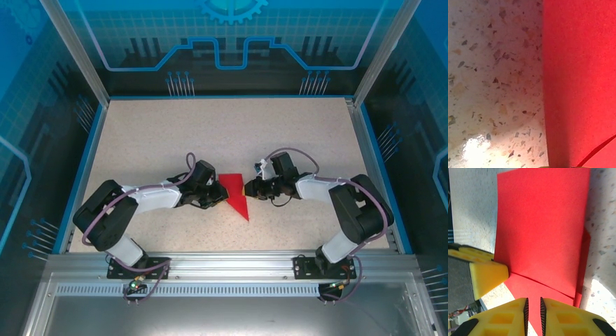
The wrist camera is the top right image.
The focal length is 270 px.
What's the distance to the spot at <574, 128> from the camera position? Tell me briefly. The spot at <574, 128> sits about 13.0 cm away.
depth of the paper located at <608, 41>
Tell me briefly. Depth: 12.3 cm.
Depth to the spot at <532, 128>, please. Tell me briefly. Maybe 11.7 cm.
Straight-line distance, the paper located at <608, 41> to the spot at <532, 128>? Tell me briefly. They're about 5.4 cm apart.
